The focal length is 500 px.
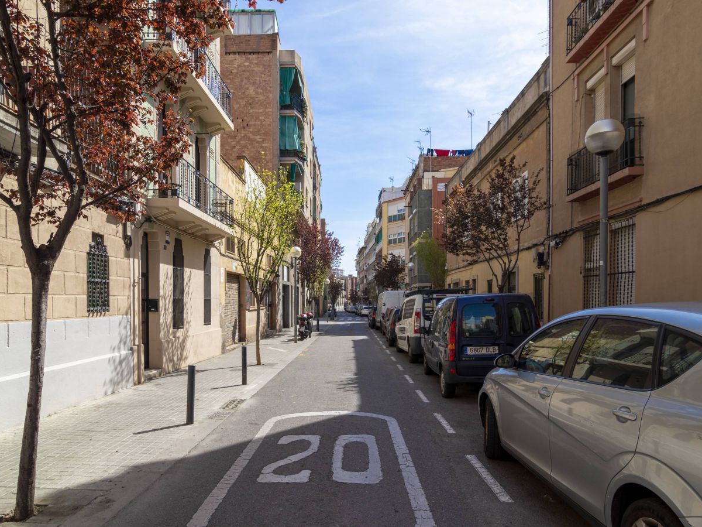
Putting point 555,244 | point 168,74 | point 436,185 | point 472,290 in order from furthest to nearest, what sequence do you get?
point 436,185 → point 472,290 → point 555,244 → point 168,74

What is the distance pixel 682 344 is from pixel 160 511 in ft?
13.6

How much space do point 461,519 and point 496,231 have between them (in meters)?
10.4

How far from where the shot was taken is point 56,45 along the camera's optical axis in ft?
14.7

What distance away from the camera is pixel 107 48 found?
4855 mm

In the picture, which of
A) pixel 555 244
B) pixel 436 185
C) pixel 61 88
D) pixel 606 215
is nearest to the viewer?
pixel 61 88

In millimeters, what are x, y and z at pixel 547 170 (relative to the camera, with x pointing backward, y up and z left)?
(-14676, 2748, -5839)

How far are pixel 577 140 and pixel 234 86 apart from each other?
23948 mm

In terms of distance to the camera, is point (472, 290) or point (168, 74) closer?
point (168, 74)

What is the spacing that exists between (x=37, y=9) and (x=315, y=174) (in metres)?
44.8

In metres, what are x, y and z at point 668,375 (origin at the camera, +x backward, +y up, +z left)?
(-2.75, -0.62, -1.77)

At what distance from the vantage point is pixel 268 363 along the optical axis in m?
14.7

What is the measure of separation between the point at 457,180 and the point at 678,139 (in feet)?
62.8

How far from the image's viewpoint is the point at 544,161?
15.0 m

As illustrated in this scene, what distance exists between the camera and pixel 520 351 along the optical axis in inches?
198

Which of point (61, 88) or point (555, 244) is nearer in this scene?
point (61, 88)

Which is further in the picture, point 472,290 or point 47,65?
point 472,290

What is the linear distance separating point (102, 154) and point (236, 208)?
13776 mm

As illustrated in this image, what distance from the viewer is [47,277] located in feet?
14.2

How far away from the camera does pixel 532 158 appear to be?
16.1 metres

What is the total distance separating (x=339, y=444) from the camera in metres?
6.11

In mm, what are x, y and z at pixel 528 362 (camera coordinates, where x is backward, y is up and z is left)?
(-4691, -934, -1683)

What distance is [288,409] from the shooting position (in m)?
8.24
